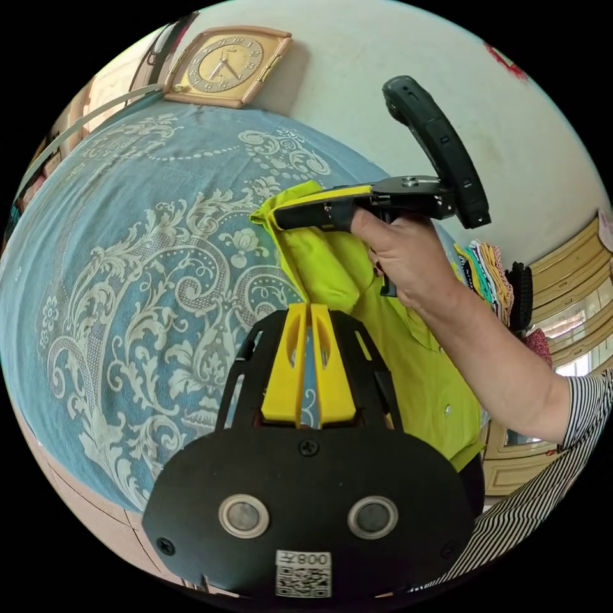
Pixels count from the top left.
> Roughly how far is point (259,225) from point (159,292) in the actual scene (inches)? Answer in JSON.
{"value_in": 7.3}
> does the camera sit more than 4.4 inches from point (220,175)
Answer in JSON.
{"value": true}
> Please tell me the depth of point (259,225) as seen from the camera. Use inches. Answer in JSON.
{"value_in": 10.6}
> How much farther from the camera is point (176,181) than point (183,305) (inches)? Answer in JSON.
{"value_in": 1.4}
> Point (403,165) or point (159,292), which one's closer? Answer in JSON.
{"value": "point (159,292)"}
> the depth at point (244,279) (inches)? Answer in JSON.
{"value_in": 9.1}
